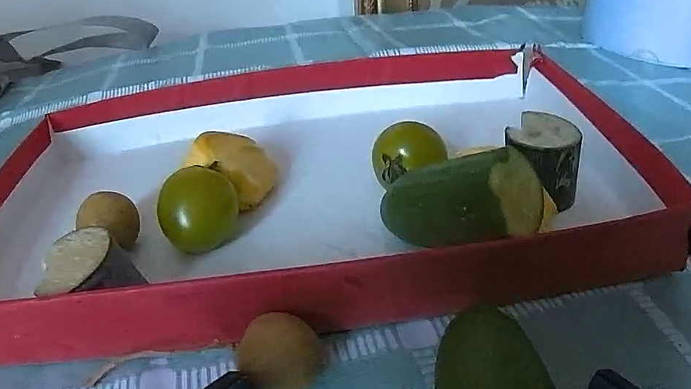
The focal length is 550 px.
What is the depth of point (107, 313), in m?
0.156
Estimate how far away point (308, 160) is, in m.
0.285
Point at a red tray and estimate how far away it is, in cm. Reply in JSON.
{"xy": [282, 300], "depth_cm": 16.8}
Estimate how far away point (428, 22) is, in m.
0.568
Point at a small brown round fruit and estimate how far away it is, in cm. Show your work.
Pixel: (279, 355)
Edges: (249, 325), (310, 386)
Apparent size = √((310 − 249)² + (386 − 325)²) = 86 px
Physical size ≈ 2.6 cm
Distance = focal length × physical size ÷ apparent size = 550 × 2.6 ÷ 86 = 16.6 cm
